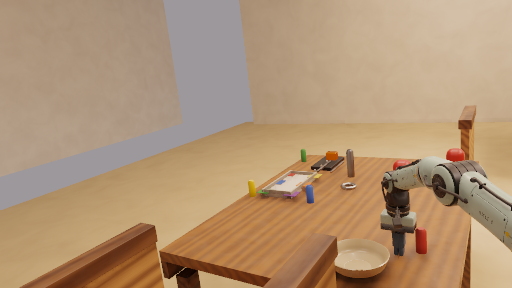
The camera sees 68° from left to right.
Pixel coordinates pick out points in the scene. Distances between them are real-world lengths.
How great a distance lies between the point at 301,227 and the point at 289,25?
21.044ft

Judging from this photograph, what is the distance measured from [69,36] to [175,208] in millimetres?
4990

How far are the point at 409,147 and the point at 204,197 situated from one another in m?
2.823

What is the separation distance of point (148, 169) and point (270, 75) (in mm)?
3423

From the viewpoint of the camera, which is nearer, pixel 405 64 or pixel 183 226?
pixel 183 226

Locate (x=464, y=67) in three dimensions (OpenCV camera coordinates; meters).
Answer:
(3.258, -1.196, 5.903)

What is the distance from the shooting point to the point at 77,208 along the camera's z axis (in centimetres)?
418.1

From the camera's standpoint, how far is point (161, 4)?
353.95 inches

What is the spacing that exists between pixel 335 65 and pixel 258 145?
2.201 metres

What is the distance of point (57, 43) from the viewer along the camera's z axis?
22.621 ft

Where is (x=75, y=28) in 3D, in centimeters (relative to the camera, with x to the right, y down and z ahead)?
(-343.2, -219.6, 718.1)

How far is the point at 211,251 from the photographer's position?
1317 mm

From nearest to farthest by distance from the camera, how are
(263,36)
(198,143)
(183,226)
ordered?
(183,226) < (198,143) < (263,36)

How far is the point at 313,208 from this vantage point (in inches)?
62.11

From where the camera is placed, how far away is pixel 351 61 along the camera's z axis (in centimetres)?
680.8

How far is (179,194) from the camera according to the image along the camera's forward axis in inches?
167.06

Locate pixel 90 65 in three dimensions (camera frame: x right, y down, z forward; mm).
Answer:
(-3269, -1551, 7460)

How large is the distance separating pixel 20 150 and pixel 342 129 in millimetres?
5530

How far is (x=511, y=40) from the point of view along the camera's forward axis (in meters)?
5.507

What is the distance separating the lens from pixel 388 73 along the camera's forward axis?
21.400 feet

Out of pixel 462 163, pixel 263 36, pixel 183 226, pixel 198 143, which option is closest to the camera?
pixel 462 163

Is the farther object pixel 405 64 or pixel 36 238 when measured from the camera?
pixel 405 64

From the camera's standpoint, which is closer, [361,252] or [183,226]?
[361,252]
